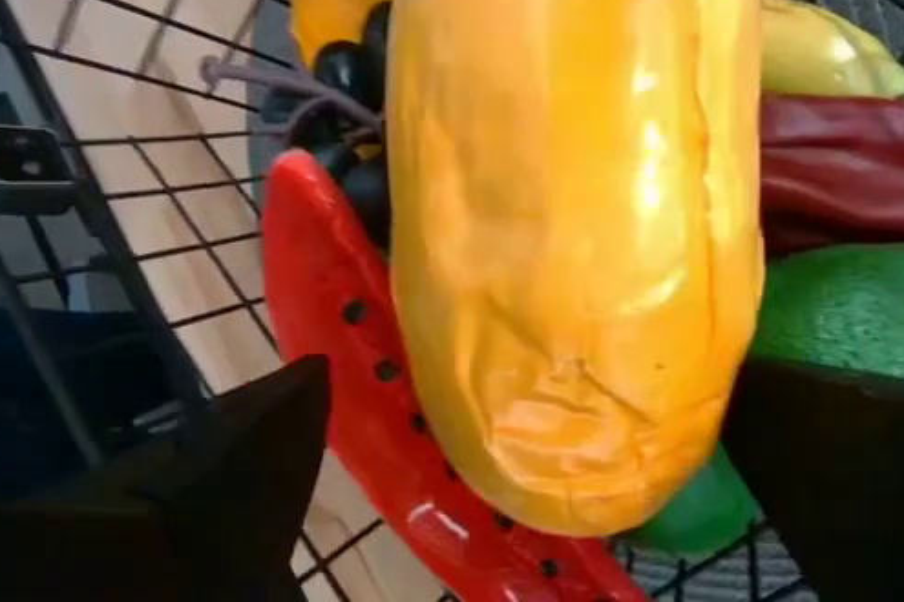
Prompt: I'm the arm. In my wrist camera, how far is the watermelon slice at (344, 327) above or below where I'm pointing? Tell me briefly.
Response: About 2 mm up.

Prompt: I'm the arm. In my wrist camera, how far is the orange mango at (574, 217) above or below where I'm pointing? Tell me briefly.
Response: About 35 mm up.

Prompt: I'm the arm. In my wrist camera, how far is the red chili at (893, 165) above or below where I'm pointing? Tell me briefly.
Response: About 34 mm up.

Prompt: By how much should the gripper move forward to bring its tips level with the watermelon slice at (344, 327)? Tell me briefly.
Response: Around 15 mm forward.

Prompt: Left or right: which way must the jaws travel to line up with the watermelon slice at (344, 327)? Tell me briefly.
Response: Left, as far as I can tell.

Prompt: what's the side-to-side gap from the fingers to the orange mango at (574, 217)
Tell me briefly.
Response: About 4 mm right, I think.

Prompt: How far in the gripper's pointing direction does the red chili at (893, 165) lie beyond the fingertips? Tell me briefly.
Response: 25 mm along the approach axis.

